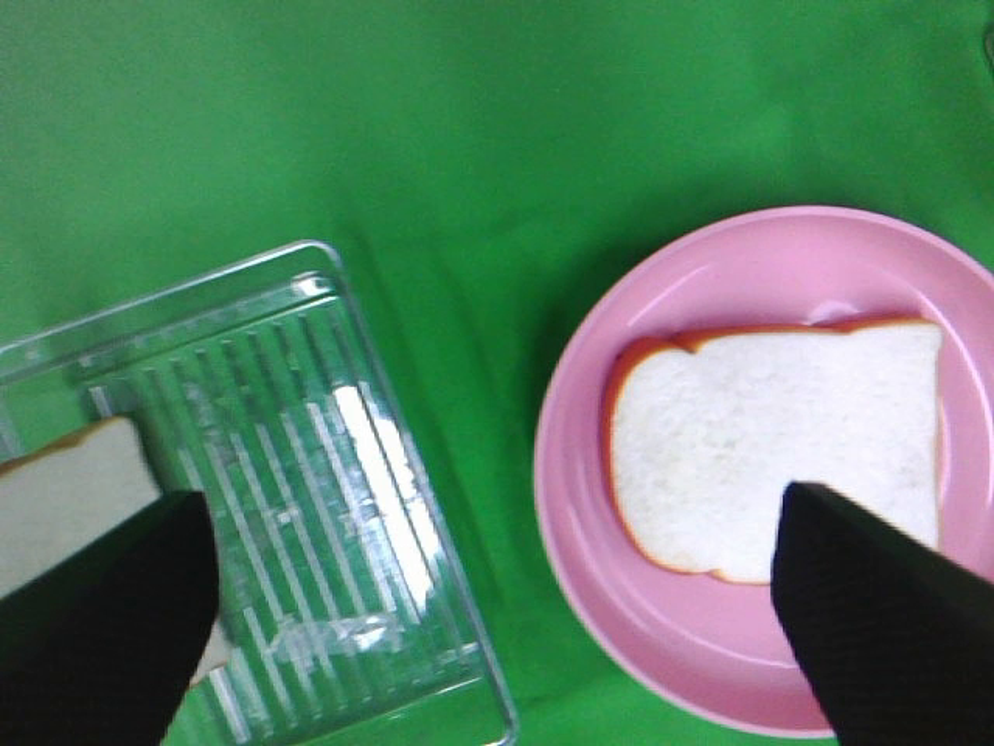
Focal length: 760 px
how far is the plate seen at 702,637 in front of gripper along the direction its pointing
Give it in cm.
15.3 cm

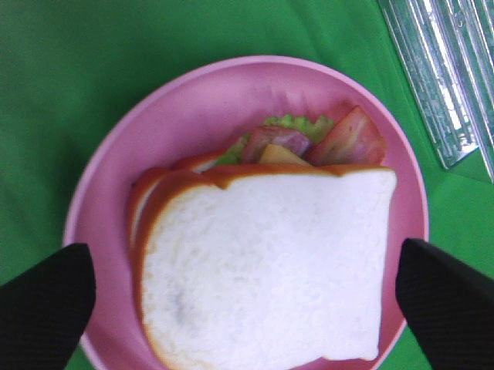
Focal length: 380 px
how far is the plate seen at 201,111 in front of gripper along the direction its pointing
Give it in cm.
10.3 cm

